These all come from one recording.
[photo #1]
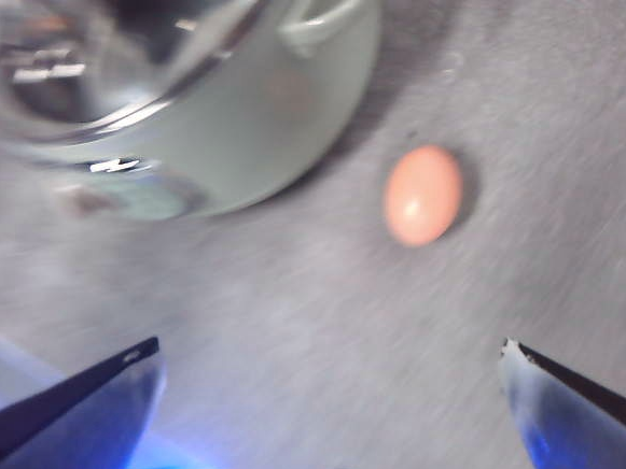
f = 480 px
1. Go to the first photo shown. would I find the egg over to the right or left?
right
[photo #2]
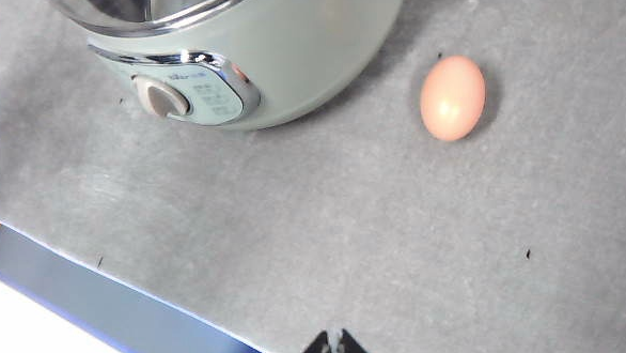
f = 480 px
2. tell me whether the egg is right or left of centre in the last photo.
right
